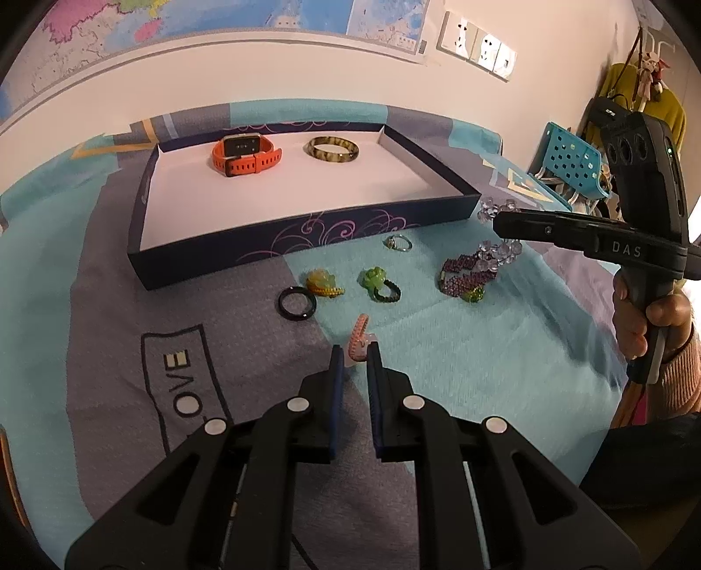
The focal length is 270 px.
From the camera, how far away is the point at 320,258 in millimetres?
182

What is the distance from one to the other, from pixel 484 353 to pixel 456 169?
0.967 feet

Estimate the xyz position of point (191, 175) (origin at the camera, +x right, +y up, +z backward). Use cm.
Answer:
(-16.0, 10.6, -21.7)

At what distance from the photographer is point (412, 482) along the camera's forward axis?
0.100 metres

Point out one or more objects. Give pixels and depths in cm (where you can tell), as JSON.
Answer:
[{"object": "black ring", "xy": [297, 303]}, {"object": "green flower ring", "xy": [379, 284]}, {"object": "bedspread", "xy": [109, 307]}, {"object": "dark blue tray", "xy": [306, 246], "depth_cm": 18.1}, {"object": "mottled bangle", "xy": [332, 149]}, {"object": "purple beaded bracelet", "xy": [467, 279]}]

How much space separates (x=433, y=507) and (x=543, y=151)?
40.93 inches

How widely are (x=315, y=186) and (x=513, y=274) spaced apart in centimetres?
20.1

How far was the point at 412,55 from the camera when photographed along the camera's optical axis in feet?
1.075

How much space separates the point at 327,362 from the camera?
0.442ft

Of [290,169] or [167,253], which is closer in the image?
[167,253]

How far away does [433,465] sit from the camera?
0.053 meters

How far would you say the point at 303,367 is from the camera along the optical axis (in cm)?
13.1

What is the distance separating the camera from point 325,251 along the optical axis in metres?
0.187

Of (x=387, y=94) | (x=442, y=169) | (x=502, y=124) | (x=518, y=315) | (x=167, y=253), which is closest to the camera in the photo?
(x=167, y=253)

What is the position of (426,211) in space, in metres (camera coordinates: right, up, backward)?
(0.062, 0.060, -0.217)

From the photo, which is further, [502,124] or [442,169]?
[502,124]

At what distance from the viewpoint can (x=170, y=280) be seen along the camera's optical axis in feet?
0.457

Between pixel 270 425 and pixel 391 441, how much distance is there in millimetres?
35
